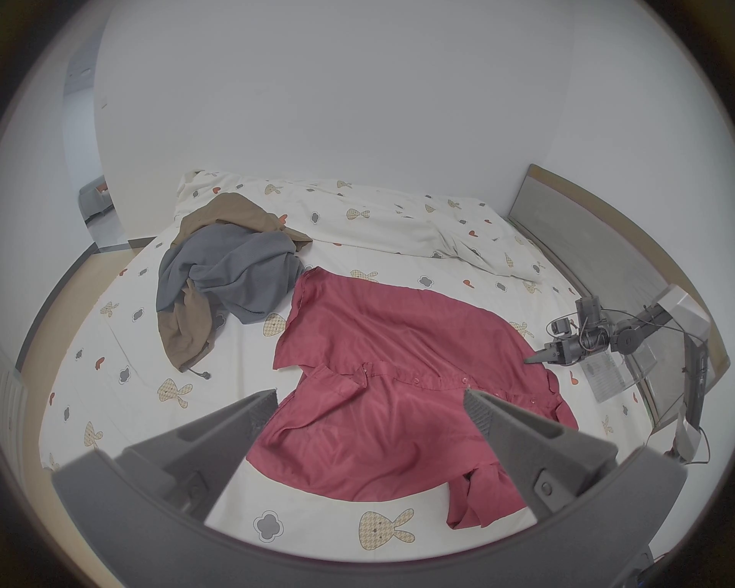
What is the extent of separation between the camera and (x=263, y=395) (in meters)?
0.083

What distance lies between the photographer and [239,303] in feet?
1.215

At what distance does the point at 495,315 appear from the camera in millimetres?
374

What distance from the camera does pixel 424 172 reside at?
953 mm

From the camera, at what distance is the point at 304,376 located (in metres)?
0.321

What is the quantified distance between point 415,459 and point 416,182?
116.2 cm

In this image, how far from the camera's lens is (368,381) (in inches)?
12.70

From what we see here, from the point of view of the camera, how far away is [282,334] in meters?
0.356

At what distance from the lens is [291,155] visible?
84.3cm

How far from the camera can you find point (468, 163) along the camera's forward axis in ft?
3.037

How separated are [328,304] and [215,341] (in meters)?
0.257

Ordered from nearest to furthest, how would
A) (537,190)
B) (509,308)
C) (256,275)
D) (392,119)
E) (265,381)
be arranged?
(265,381) → (256,275) → (509,308) → (392,119) → (537,190)

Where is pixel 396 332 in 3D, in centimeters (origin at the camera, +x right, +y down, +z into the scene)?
(6.0, 7.7, 40.7)

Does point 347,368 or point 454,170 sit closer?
point 347,368

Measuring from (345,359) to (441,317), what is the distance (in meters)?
0.204

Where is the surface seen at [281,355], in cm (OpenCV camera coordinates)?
(-15.6, 10.9, 33.5)

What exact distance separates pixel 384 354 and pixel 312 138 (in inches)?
40.29

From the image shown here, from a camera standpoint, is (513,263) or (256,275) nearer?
(256,275)

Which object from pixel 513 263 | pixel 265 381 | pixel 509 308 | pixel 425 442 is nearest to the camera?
pixel 425 442

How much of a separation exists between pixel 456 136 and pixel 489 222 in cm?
49.9

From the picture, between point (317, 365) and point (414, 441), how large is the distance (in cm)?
20.3

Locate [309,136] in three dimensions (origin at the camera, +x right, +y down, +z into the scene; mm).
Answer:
(-279, -775, 788)

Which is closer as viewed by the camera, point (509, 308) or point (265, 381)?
point (265, 381)
